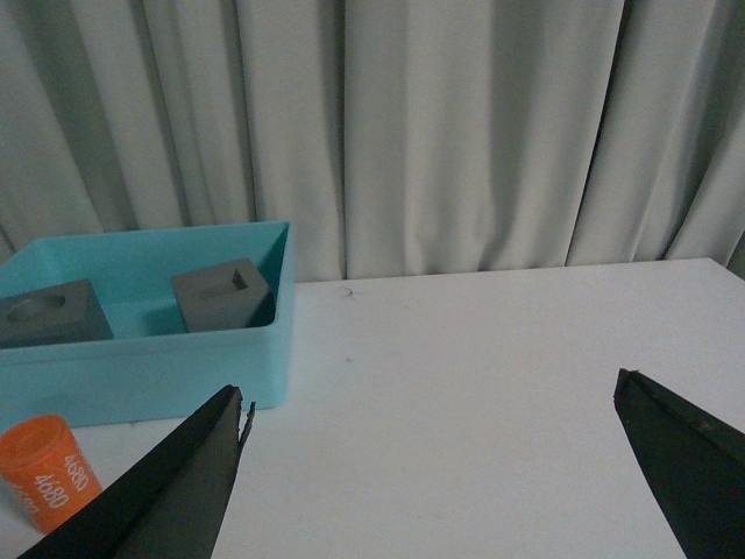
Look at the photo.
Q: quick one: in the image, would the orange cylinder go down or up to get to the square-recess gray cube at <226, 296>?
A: up
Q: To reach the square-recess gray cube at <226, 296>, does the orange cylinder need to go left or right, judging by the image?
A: right
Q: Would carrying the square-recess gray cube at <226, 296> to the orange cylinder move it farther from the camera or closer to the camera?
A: closer
